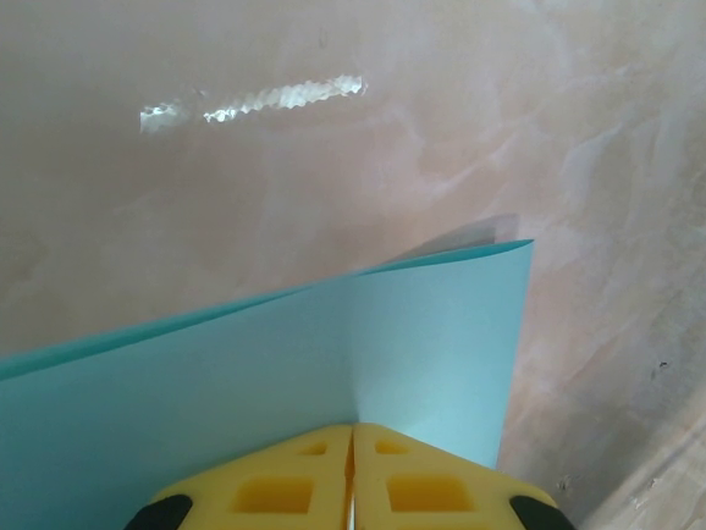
which is nearer, the spot at pixel (553, 269) or the sheet located at (258, 377)
The sheet located at (258, 377)
which is nearer, the spot at pixel (232, 478) or the spot at pixel (473, 204)
The spot at pixel (232, 478)
which is nearer, the spot at pixel (666, 152) or the spot at pixel (296, 386)
The spot at pixel (296, 386)
which is nearer, the spot at pixel (319, 493) or the spot at pixel (635, 454)
The spot at pixel (319, 493)
